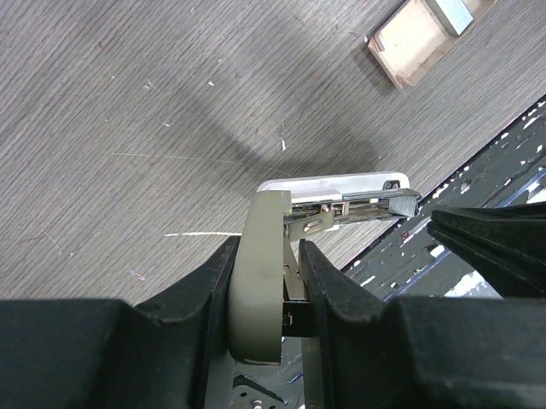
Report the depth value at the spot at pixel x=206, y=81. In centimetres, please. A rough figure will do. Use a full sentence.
Along the camera's viewing axis, the spot at pixel x=206, y=81 is 19 cm out.
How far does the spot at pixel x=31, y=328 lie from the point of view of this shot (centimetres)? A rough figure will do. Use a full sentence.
The distance between the lens and the spot at pixel x=31, y=328 is 3 cm.
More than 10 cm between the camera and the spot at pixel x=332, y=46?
Yes
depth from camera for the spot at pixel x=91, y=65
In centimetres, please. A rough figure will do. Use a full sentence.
The spot at pixel x=91, y=65 sits 17 cm from the camera.
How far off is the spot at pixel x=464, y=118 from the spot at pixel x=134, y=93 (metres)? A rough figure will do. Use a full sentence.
Between the spot at pixel x=134, y=93 and the spot at pixel x=464, y=118, the distance is 0.22 m.
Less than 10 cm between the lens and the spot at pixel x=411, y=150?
No
